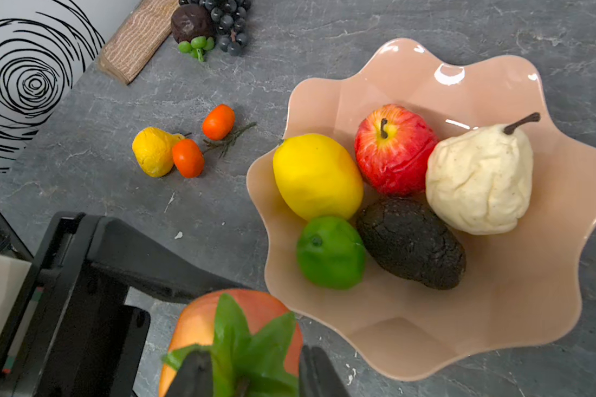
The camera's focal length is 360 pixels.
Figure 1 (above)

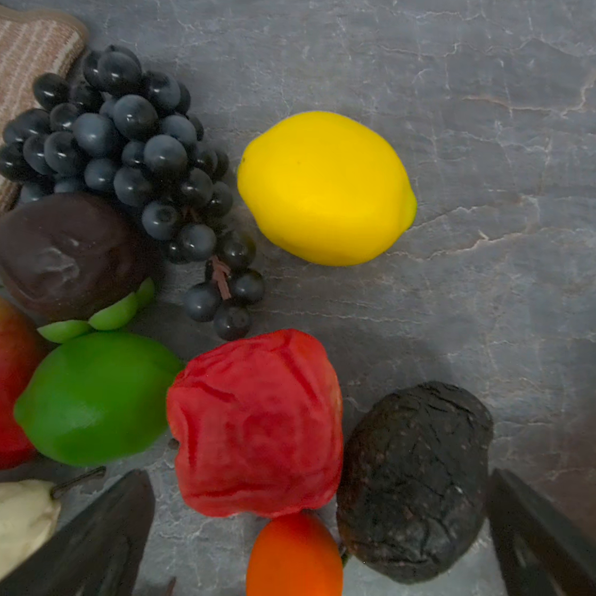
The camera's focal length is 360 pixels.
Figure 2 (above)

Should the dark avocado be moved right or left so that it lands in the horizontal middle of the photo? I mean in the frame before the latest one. left
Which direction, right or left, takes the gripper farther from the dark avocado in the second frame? left
